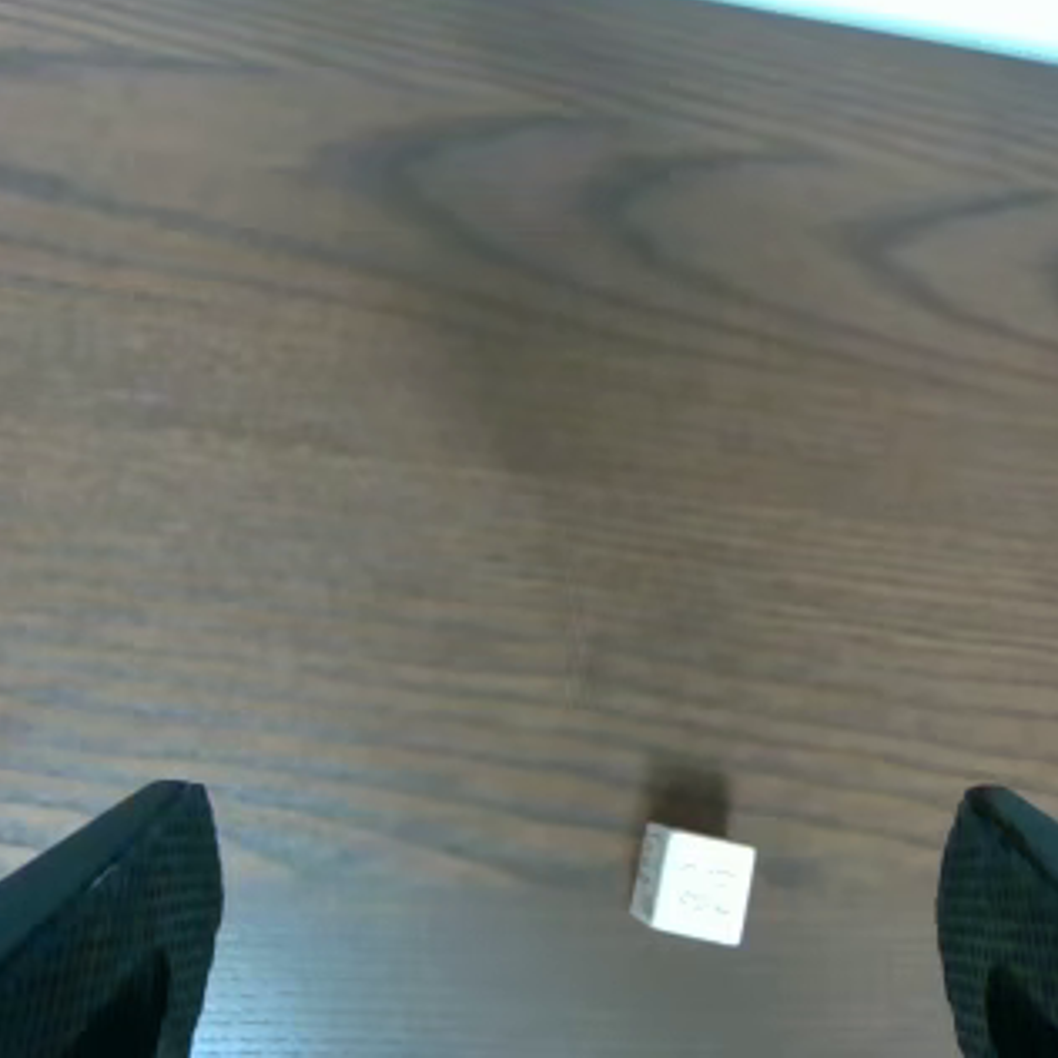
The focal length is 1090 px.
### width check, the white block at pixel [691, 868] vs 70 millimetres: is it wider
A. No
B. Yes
A. No

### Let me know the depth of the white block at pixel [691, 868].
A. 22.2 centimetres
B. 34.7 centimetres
B. 34.7 centimetres

